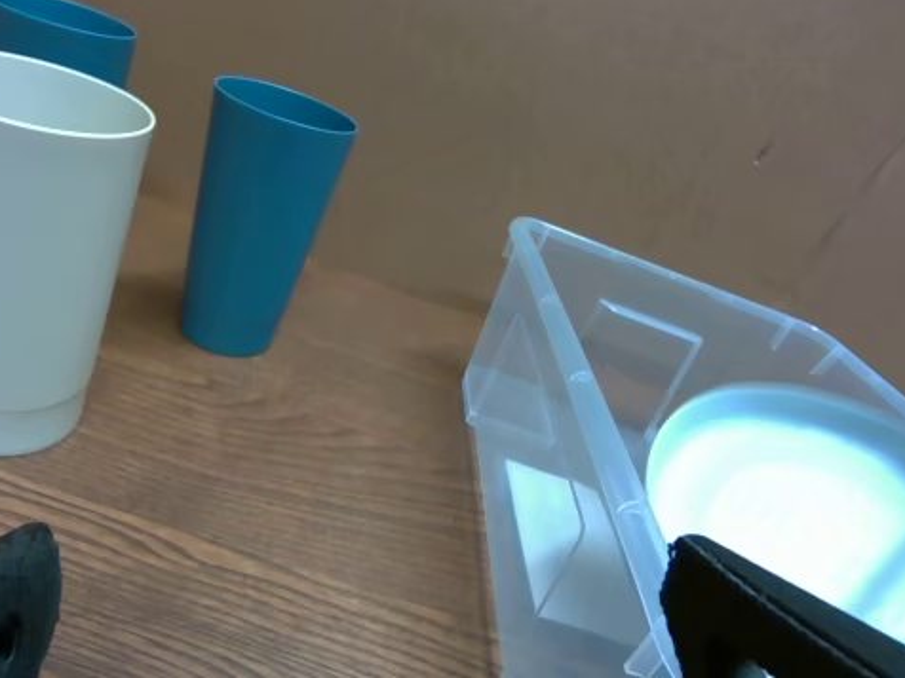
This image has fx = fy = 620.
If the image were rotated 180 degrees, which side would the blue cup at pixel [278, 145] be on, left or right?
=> right
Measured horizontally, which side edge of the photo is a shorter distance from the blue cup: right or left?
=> left
